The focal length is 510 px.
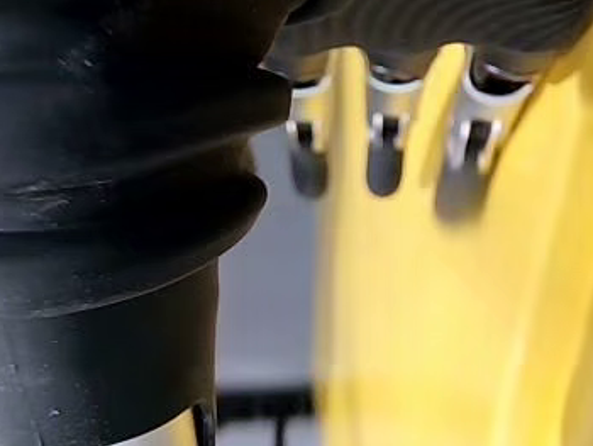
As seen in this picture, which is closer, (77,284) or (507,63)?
(77,284)

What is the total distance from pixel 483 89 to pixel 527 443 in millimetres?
142

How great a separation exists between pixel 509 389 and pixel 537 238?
62 millimetres

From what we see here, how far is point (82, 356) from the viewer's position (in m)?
0.07

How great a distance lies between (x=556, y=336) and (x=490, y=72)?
8.6 centimetres

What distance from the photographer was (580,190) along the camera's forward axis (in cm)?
14.9

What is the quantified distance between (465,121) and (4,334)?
12.7 cm

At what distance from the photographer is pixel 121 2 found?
4.8cm

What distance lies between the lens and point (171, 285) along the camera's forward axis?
0.07m

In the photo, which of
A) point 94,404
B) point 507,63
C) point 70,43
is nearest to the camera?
point 70,43

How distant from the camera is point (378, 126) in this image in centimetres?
15.7

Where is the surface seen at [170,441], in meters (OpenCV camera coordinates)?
(-0.020, 0.036, 0.082)

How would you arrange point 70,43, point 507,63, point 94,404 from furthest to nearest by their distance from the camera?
point 507,63, point 94,404, point 70,43

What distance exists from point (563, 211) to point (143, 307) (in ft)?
0.43

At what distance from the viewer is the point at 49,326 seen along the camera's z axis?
0.07 meters

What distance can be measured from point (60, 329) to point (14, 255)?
0.01 m

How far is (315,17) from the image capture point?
79mm

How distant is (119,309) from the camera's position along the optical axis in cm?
6.8

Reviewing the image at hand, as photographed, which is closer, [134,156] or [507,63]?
[134,156]

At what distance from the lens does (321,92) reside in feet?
0.47

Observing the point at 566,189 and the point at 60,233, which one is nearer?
the point at 60,233

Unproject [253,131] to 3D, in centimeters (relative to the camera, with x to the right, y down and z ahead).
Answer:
(-0.6, -1.2, 7.0)

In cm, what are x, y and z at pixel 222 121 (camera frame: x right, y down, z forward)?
(-0.9, -1.2, 6.3)
